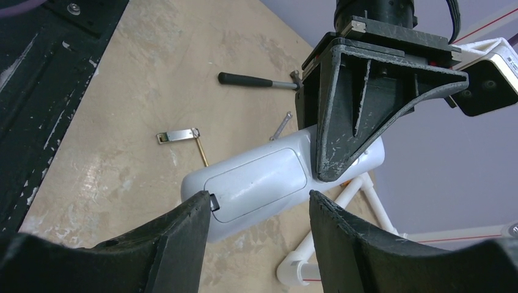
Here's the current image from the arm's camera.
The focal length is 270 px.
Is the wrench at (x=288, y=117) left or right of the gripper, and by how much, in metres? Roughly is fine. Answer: 0.05 m right
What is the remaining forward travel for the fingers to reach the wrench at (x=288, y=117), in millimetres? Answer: 350 mm
